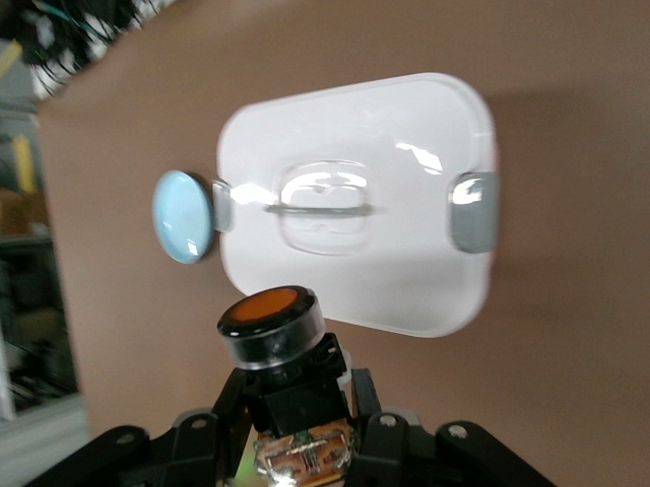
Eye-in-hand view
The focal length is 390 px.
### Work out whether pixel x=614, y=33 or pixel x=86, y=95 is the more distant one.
Pixel x=86, y=95.

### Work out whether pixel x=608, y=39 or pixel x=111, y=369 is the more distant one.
Pixel x=111, y=369.

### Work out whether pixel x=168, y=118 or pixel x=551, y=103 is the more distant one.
Pixel x=168, y=118.

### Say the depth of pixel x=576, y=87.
Approx. 39.6cm.

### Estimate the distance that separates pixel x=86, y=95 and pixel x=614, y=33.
Approx. 111.7cm.

